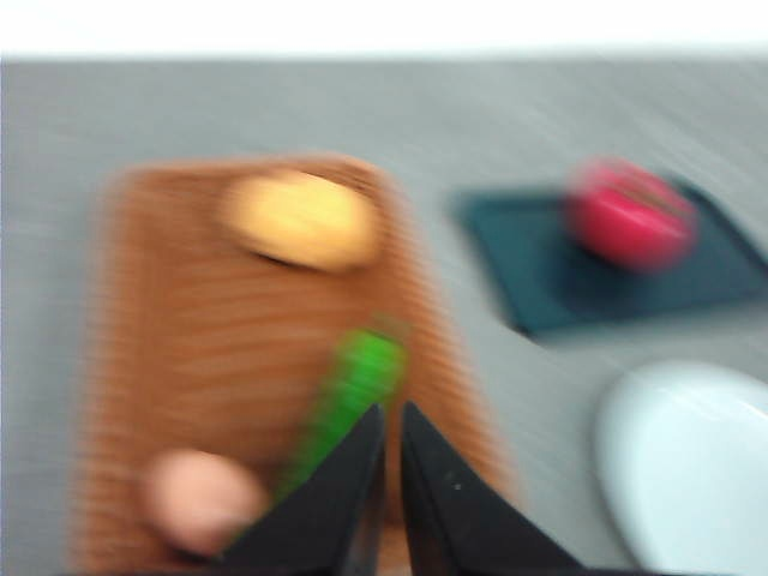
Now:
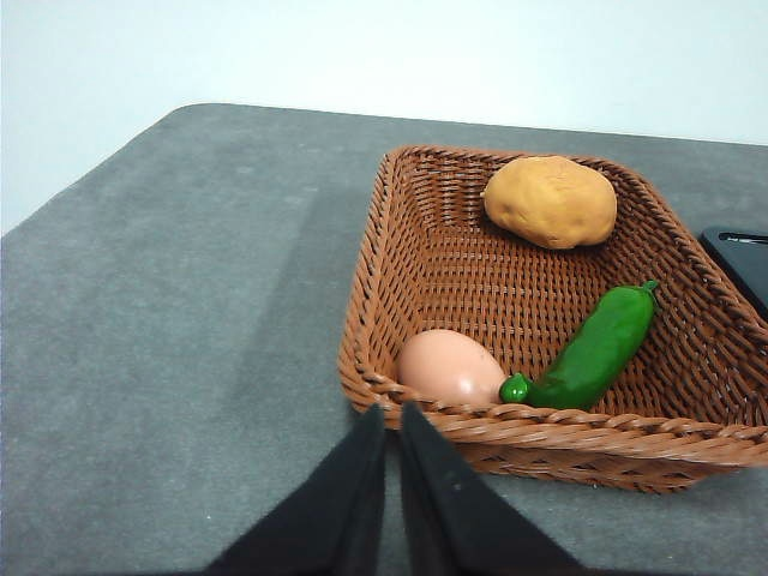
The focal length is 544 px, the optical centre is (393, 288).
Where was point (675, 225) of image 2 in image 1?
[412, 256]
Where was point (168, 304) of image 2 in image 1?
out of view
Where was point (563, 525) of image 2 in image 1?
out of view
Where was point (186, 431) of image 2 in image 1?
out of view
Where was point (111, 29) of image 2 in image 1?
out of view
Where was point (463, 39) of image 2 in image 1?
out of view
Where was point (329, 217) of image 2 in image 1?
[77, 253]
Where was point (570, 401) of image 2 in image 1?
hidden
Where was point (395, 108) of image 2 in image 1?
[150, 52]
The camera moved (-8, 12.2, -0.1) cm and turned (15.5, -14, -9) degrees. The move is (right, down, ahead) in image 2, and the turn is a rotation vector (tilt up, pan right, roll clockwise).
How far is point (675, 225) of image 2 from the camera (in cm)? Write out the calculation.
Same point in image 1: (412, 256)
Lens distortion: small
Corrected for the turn = (412, 256) rotated by (-15.5, 14, 9) degrees = (544, 422)
Shift in y = 422 - 225 = 197 px
Pixels from centre = 422 - 288 = 134 px
Depth = (focal length * move down - pixels from centre * move ahead) / shift = (544 * 12.2 - 134 * (-0.1)) / 197 = (6636.8 - (-13.4)) / 197 = 6650.2 / 197 = 33.8 cm
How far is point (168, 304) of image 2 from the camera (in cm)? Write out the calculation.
Same point in image 1: out of view, so can't triangulate
Estimated depth ~ 34.1 cm
